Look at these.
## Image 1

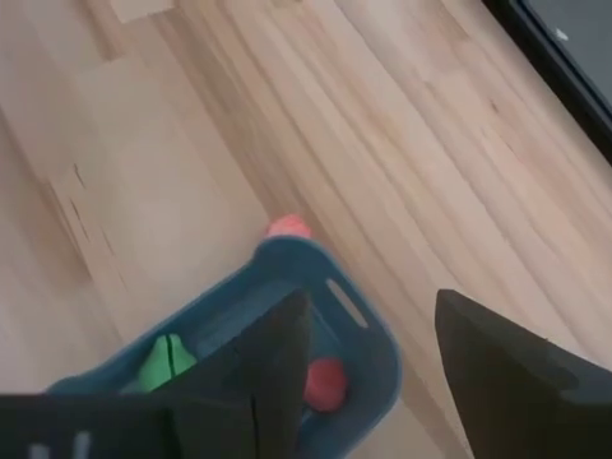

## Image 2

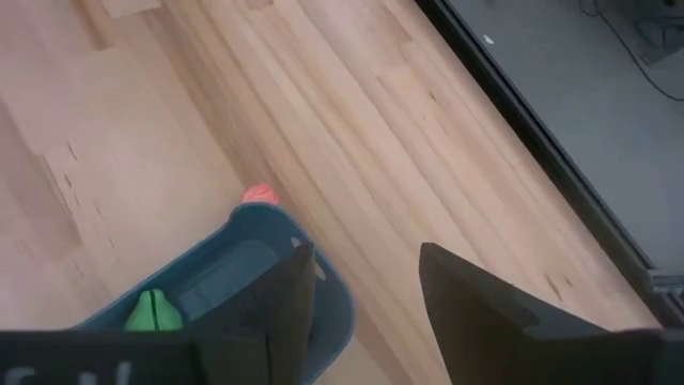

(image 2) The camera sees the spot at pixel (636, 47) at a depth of 2023 mm.
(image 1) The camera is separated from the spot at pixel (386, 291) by 274 mm.
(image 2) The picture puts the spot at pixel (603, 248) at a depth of 355 mm.
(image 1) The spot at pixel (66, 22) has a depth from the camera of 304 mm.
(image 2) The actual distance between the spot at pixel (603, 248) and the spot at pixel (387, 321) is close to 255 mm.
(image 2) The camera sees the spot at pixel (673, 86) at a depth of 1981 mm.
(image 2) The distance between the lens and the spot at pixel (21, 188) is 227 mm.
